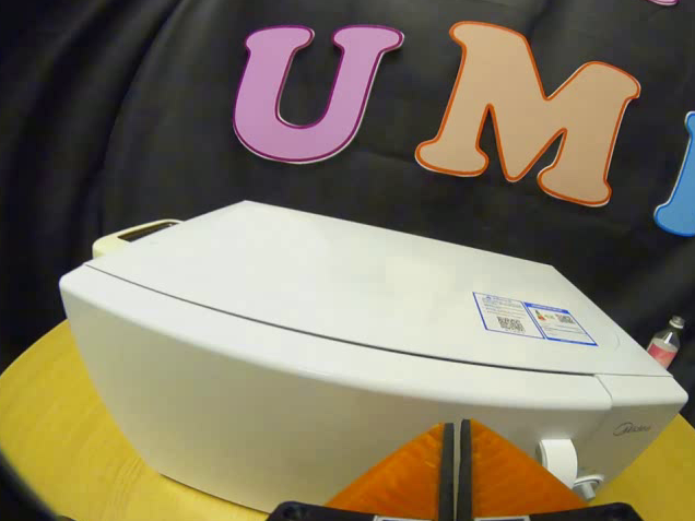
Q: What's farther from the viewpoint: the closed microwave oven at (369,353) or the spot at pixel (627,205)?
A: The spot at pixel (627,205)
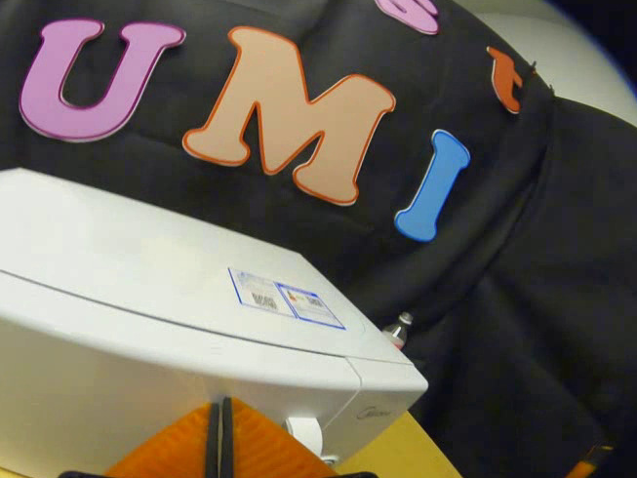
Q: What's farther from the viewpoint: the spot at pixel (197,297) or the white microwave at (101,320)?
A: The spot at pixel (197,297)
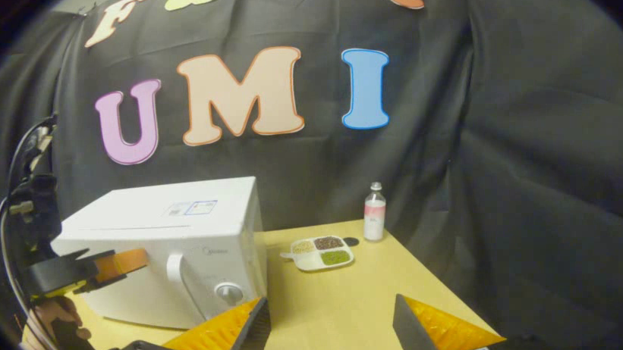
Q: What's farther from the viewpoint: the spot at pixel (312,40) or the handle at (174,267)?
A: The spot at pixel (312,40)
